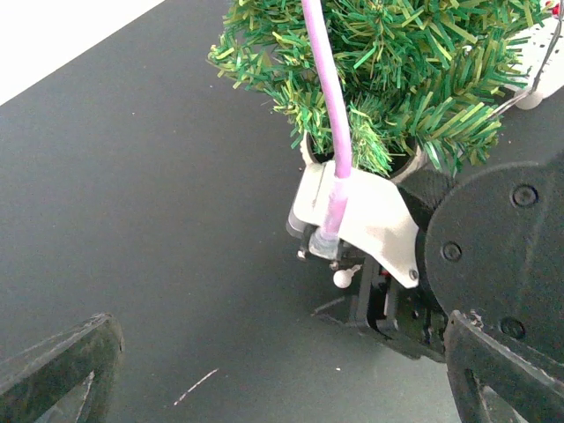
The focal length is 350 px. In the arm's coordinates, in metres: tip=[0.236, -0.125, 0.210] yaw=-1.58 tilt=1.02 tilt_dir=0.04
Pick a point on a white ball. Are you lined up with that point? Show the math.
White ball: at (344, 277)
Going straight down, the gripper lands at: (310, 398)
Gap right in the picture ≈ 0.032 m
Gap up in the picture ≈ 0.094 m
Picture right, in the arm's axes = (cos(yaw), sin(yaw)) = (cos(-1.58), sin(-1.58)) = (-0.009, -1.000)
Picture up, in the arm's axes = (-sin(yaw), cos(yaw)) = (1.000, -0.009)
Move = gap right × picture right + gap up × picture up = 0.032 × (-0.009, -1.000) + 0.094 × (1.000, -0.009) = (0.094, -0.033) m
Target = tip + move = (0.236, -0.125) + (0.094, -0.033) = (0.330, -0.158) m
Distance to move = √(0.094² + (-0.033)²) = 0.100 m
Lined up (within 0.02 m)? 0.100 ≥ 0.02, so no
